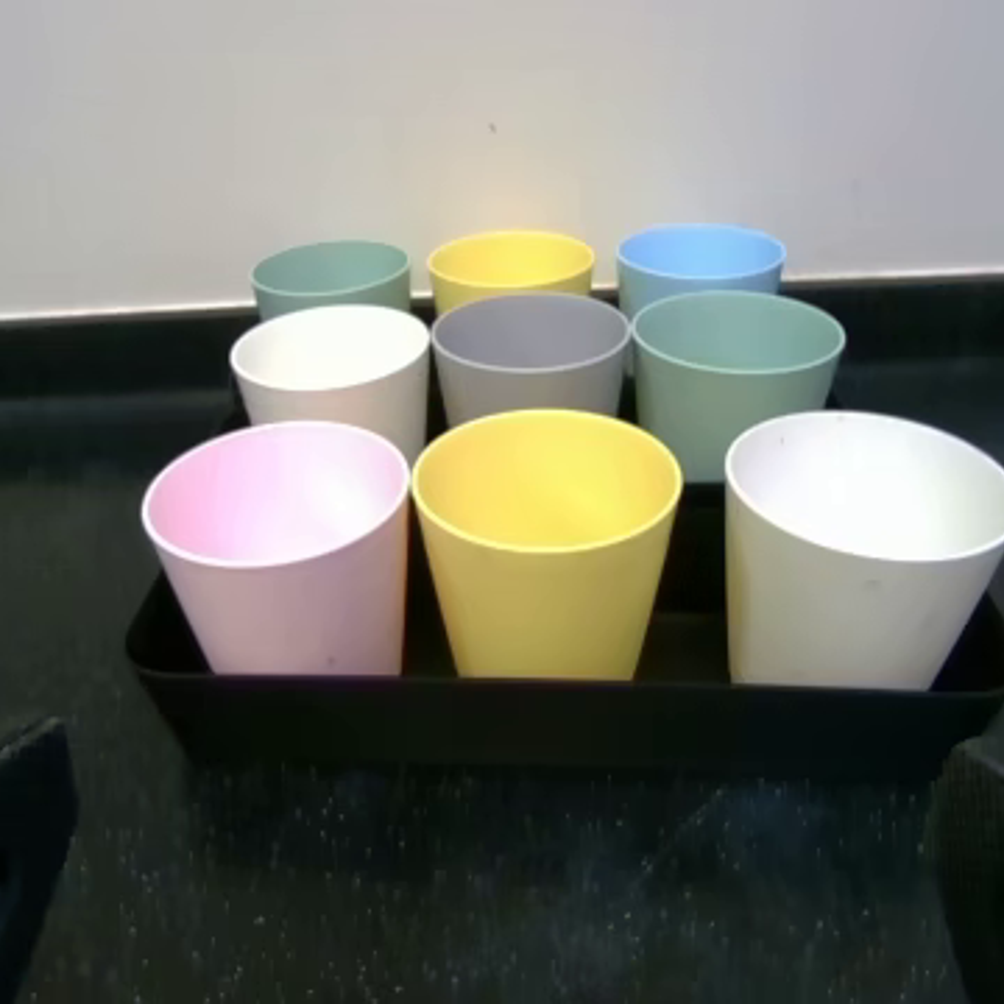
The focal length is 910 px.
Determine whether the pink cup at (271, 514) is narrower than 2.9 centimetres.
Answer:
No
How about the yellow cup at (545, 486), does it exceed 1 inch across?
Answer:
Yes
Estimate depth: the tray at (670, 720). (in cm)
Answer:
Around 26.8 centimetres
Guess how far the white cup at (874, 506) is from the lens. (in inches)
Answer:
Around 10.7 inches
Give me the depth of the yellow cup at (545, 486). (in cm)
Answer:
Around 29.4 centimetres
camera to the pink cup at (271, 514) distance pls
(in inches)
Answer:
Around 11.5 inches
